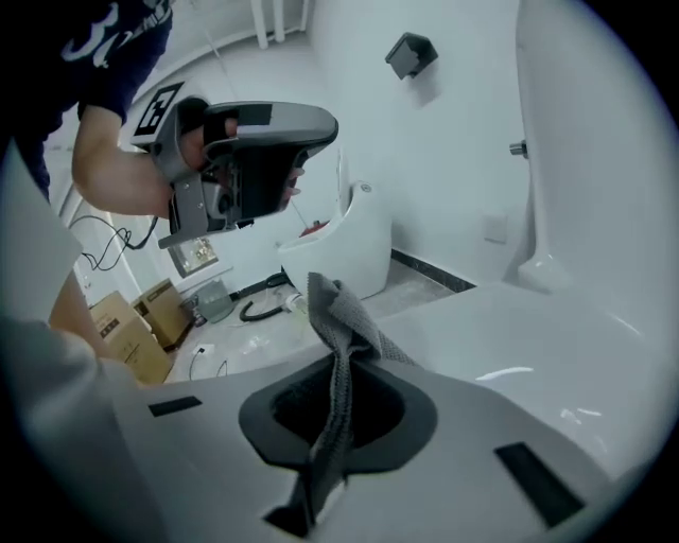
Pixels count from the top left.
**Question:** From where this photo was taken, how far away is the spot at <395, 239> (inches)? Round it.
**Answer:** ~47 inches

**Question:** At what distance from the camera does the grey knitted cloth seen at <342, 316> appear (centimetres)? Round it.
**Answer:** ~10 centimetres

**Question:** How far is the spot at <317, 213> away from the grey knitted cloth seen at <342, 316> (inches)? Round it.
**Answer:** ~59 inches

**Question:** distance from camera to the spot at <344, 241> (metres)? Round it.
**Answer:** ~0.76 metres

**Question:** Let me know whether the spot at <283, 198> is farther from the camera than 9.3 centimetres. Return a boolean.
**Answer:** true

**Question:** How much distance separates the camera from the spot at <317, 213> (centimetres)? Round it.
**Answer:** ~146 centimetres

